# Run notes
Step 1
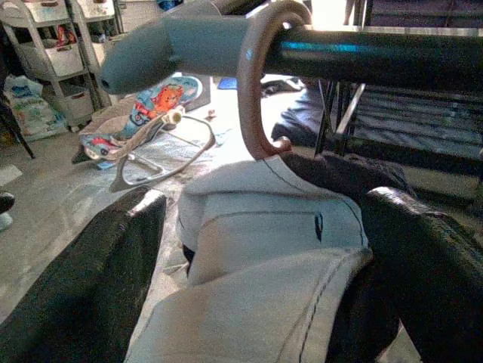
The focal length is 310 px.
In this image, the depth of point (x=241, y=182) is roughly 0.133 metres.
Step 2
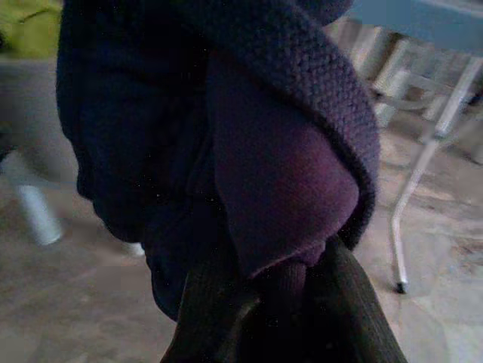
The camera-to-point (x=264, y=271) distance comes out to 0.060 metres.
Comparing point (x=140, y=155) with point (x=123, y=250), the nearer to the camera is point (x=140, y=155).
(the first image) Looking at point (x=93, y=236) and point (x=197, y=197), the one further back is point (x=197, y=197).
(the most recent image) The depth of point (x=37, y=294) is 0.830 metres.
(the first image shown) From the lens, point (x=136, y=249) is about 0.077 metres away.
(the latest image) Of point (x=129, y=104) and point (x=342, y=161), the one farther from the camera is point (x=129, y=104).
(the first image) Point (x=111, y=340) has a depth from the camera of 0.067 metres.
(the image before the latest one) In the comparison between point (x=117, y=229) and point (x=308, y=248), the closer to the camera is point (x=117, y=229).
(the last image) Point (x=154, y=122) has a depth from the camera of 0.091 metres.
